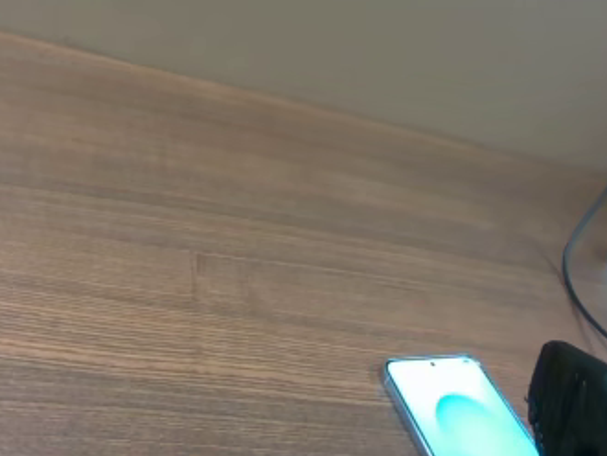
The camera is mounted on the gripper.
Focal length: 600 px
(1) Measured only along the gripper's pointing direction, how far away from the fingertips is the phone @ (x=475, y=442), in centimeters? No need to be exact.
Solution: It's 14 cm.
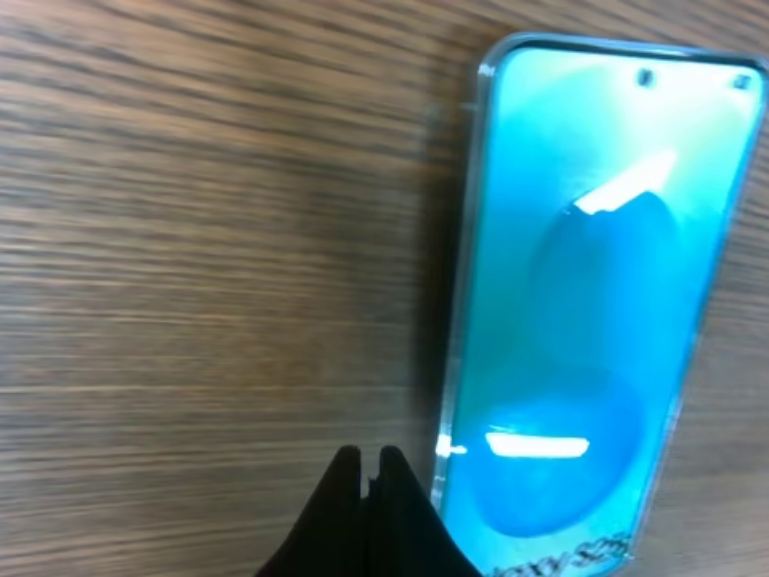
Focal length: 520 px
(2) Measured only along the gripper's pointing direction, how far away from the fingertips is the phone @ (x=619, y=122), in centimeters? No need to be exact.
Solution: It's 3 cm.
